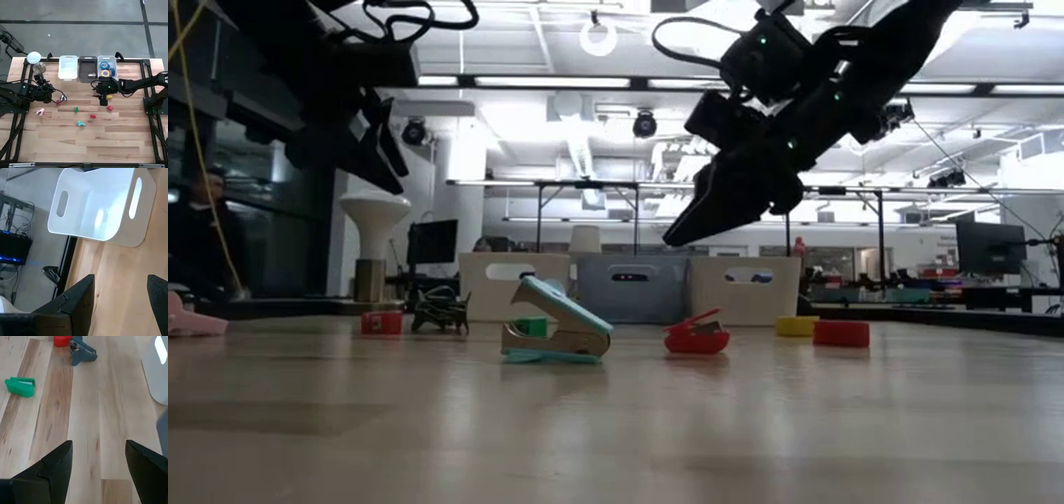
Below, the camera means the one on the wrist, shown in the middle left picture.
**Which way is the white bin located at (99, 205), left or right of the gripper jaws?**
left

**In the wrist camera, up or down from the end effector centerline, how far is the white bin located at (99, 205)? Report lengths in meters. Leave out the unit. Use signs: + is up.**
0.043

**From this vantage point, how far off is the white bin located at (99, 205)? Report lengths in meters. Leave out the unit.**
0.354

